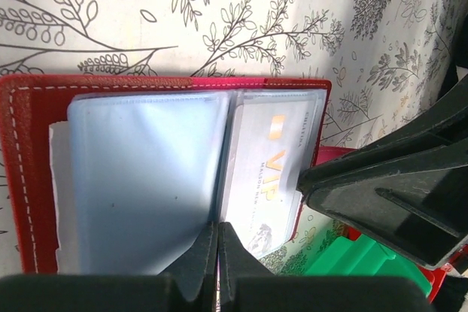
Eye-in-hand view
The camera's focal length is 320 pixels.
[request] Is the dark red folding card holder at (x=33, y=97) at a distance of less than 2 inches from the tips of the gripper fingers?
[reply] no
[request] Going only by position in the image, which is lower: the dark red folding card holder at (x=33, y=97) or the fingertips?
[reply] the fingertips
